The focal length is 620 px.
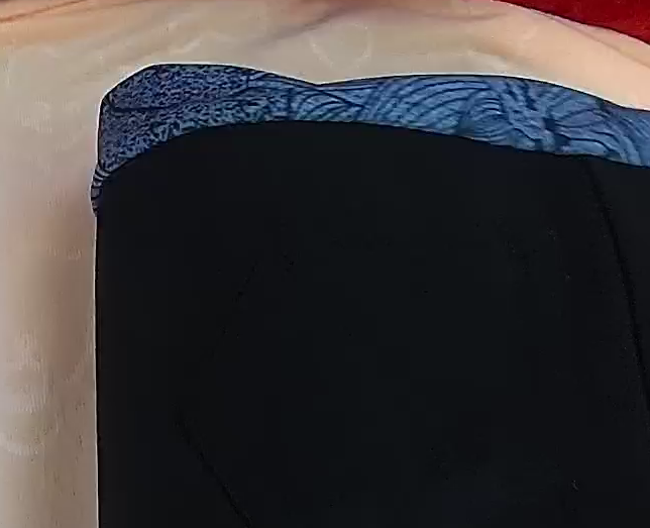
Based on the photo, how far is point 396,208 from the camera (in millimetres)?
170

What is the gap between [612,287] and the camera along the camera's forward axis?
0.593ft

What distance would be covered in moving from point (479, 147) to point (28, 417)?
17.3 centimetres

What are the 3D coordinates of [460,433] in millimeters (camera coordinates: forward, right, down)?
(150, 35, 40)

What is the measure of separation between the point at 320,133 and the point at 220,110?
0.028 meters

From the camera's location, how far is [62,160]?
23.6cm

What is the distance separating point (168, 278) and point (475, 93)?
0.380ft

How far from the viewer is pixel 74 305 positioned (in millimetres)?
210

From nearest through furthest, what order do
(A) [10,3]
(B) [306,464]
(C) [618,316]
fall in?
1. (B) [306,464]
2. (C) [618,316]
3. (A) [10,3]

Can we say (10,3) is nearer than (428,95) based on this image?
No

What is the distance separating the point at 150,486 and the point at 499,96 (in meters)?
0.161

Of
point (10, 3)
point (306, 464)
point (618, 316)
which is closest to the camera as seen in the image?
point (306, 464)

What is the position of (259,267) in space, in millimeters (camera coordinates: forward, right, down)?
(155, -16, 1)

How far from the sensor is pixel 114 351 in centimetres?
14.9

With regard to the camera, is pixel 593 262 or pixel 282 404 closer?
pixel 282 404

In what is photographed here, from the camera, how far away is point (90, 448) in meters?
0.189

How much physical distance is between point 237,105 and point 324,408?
0.088m

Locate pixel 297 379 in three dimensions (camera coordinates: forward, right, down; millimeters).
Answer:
(146, -6, 27)

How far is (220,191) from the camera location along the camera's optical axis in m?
0.161

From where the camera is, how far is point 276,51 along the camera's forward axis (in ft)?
0.905

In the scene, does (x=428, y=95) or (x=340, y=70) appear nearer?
(x=428, y=95)

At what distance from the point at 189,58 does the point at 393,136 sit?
12.9 cm

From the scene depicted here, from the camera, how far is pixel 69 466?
185mm
